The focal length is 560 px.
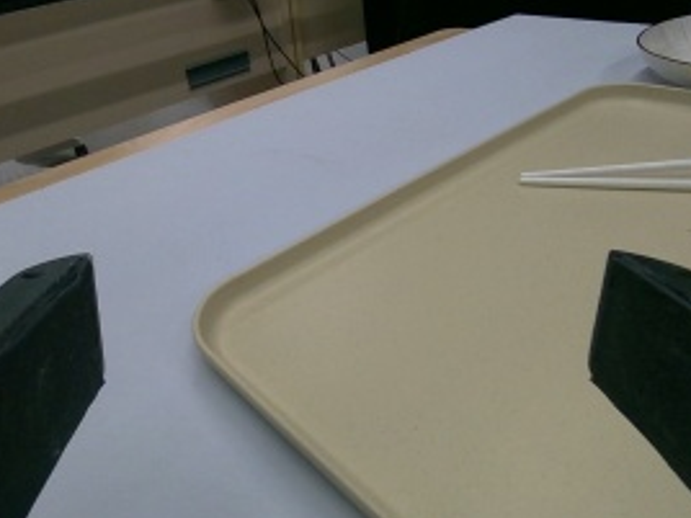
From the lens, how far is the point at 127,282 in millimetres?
287

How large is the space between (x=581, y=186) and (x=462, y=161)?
68 mm

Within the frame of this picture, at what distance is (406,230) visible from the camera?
12.01 inches

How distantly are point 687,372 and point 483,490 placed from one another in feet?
0.36

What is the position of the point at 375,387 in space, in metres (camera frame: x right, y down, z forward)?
(0.010, 0.049, 0.215)

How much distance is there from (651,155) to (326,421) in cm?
26.8

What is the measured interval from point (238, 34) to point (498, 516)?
1536 millimetres

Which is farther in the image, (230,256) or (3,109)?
(3,109)

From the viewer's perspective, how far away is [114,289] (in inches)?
11.11

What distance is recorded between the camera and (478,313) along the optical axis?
246 millimetres

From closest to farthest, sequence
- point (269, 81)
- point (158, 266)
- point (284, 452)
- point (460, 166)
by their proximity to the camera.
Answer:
point (284, 452) → point (158, 266) → point (460, 166) → point (269, 81)

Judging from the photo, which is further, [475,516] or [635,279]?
[475,516]

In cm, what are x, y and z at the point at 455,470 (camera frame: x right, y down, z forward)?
(3.4, 6.7, 18.4)

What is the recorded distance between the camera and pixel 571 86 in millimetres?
472

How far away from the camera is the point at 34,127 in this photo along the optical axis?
1236mm

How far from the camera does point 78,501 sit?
18.1 cm

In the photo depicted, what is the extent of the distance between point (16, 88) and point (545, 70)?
45.41 inches

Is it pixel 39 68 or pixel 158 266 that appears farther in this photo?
pixel 39 68

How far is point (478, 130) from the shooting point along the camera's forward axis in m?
0.41

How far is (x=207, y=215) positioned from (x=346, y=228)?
9.6 centimetres

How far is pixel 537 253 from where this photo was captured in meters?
0.28

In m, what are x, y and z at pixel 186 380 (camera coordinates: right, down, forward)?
(-0.066, 0.050, 0.226)

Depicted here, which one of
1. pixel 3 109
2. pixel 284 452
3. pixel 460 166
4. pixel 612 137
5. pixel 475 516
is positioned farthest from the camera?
pixel 3 109
